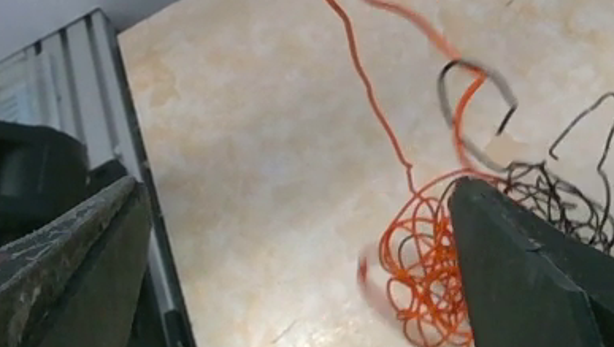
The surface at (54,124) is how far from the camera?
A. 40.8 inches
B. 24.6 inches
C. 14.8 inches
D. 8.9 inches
B. 24.6 inches
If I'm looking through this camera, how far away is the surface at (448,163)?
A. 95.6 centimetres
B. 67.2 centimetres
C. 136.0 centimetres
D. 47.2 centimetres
D. 47.2 centimetres
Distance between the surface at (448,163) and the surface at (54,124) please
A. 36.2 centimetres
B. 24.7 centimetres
A. 36.2 centimetres
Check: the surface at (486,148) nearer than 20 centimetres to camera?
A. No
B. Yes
A. No
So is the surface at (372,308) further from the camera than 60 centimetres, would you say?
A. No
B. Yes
A. No
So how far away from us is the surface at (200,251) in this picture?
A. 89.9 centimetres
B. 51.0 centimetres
B. 51.0 centimetres
